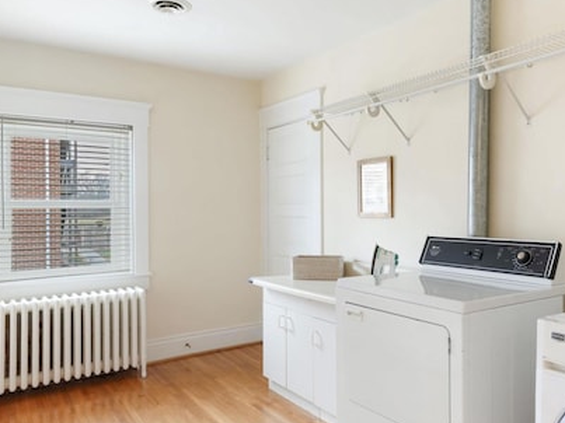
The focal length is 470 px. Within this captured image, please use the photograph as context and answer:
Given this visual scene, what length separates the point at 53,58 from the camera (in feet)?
11.9

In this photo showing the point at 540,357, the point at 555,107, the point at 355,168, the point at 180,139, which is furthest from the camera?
the point at 180,139

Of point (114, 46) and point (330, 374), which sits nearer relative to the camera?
point (330, 374)

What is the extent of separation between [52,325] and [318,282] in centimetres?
188

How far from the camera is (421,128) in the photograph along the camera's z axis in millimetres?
2751

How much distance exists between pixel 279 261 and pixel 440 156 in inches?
77.7

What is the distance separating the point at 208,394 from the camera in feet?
10.6

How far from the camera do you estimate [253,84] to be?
14.6ft

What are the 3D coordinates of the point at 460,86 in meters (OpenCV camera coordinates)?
(0.96, -0.67, 2.49)

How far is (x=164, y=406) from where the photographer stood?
3.06 m

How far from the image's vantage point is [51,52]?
3612 mm

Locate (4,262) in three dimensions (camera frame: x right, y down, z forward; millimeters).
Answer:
(-1918, 360, 3491)

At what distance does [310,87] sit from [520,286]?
7.89 feet

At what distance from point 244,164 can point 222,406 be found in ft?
7.06

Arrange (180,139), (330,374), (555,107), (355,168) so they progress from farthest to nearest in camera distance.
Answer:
(180,139)
(355,168)
(330,374)
(555,107)

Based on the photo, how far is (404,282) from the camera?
2.10 metres

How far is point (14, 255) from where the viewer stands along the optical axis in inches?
139

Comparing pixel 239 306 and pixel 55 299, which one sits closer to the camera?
pixel 55 299

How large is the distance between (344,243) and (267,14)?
159 centimetres

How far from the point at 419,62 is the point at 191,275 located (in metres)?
2.53

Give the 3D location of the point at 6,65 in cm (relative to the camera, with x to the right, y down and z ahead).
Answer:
(-188, -100, 347)

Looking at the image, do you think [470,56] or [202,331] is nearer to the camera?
[470,56]

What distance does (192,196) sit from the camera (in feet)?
13.6
